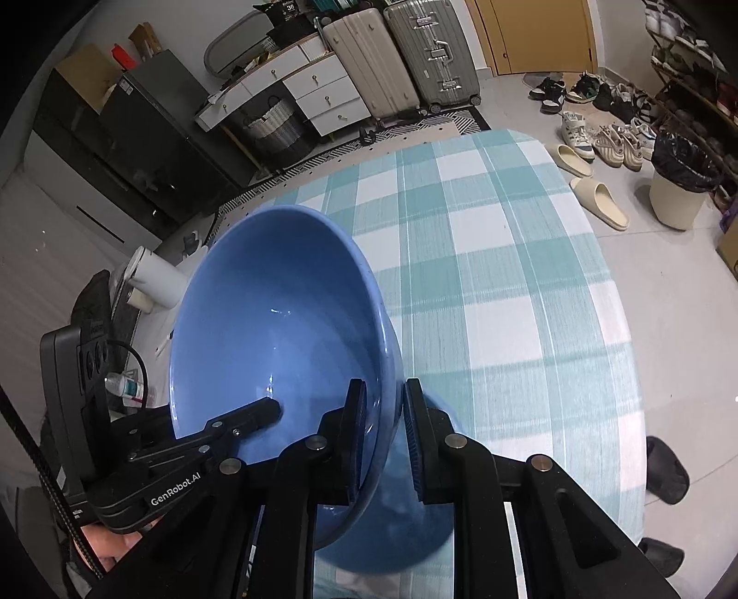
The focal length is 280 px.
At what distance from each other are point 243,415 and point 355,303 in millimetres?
108

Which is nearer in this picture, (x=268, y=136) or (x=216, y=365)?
(x=216, y=365)

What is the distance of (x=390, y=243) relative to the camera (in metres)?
0.396

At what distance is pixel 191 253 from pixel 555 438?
2.224 meters

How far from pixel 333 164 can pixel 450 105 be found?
770 mm

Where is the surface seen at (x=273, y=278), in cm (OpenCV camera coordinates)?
(-7.5, -2.9, 18.3)

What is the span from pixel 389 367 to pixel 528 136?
52.4 cm

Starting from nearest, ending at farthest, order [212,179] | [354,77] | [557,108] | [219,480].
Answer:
[219,480] < [557,108] < [354,77] < [212,179]

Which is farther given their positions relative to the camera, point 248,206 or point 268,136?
point 248,206

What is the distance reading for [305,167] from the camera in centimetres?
154.3

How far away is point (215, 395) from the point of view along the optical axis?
175 millimetres

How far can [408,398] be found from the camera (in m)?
0.105

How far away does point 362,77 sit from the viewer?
3.631 feet

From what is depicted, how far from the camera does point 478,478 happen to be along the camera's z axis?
62 millimetres

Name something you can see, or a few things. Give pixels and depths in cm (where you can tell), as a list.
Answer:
- bin (678, 184)
- tabletop (507, 276): 30.6 cm

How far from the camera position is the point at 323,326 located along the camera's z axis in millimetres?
188

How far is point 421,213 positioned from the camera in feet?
1.304

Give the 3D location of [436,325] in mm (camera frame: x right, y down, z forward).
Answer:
(62, 6, 318)
